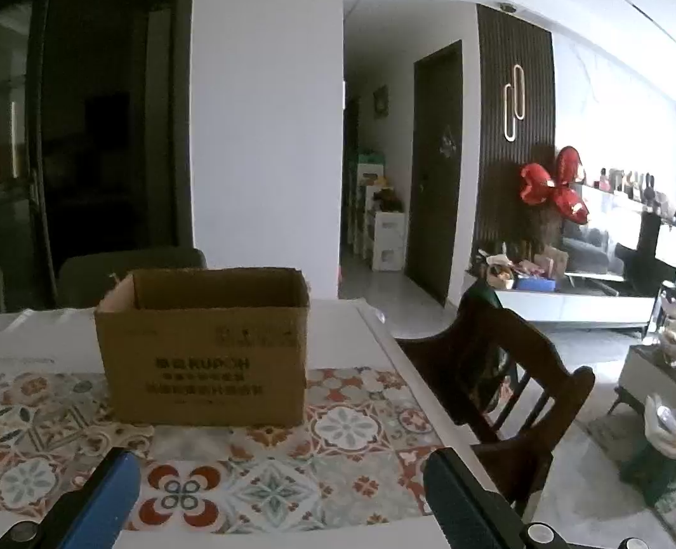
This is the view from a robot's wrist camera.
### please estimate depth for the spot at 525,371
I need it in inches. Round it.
Maybe 23 inches.

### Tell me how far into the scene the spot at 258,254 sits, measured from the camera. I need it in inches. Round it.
Looks like 62 inches.

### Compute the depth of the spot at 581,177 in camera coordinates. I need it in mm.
Maybe 2517 millimeters.

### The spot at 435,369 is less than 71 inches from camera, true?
Yes.

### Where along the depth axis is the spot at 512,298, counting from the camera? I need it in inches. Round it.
About 91 inches from the camera.

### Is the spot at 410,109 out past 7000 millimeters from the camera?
No.

